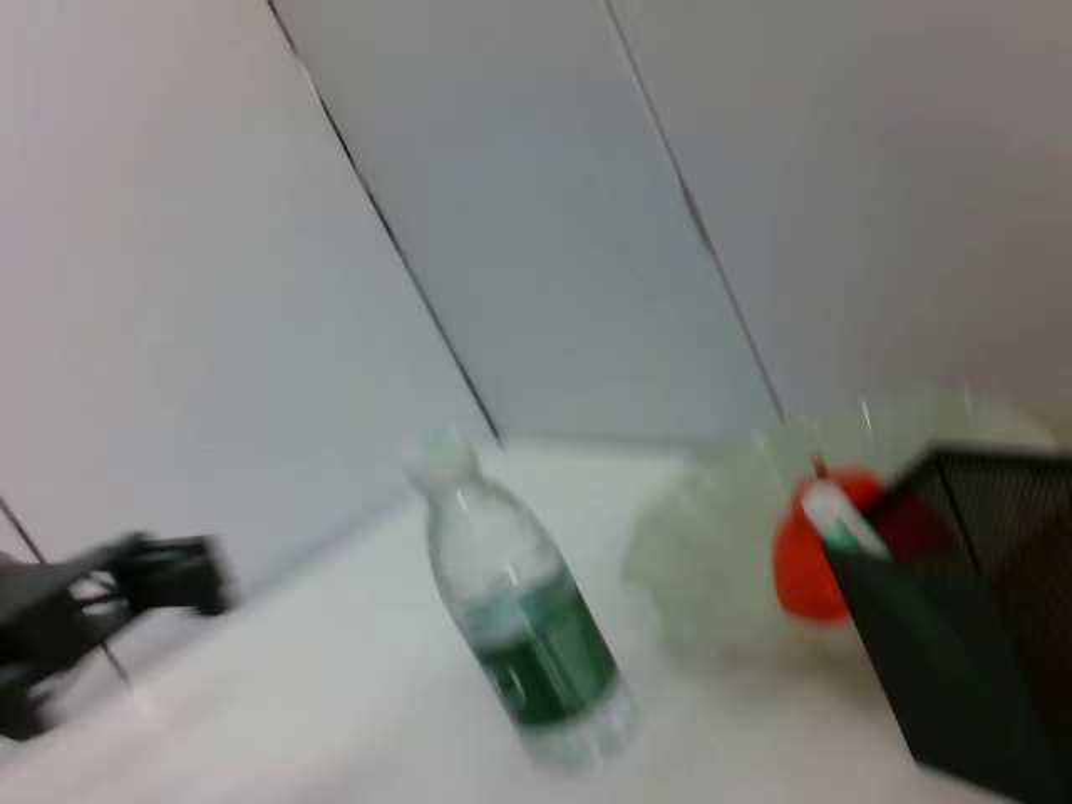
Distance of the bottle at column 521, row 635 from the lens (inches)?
The depth is 18.3 in.
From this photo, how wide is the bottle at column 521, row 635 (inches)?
Just about 2.3 in.
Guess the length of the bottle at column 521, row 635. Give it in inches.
Somewhere around 6.8 in.
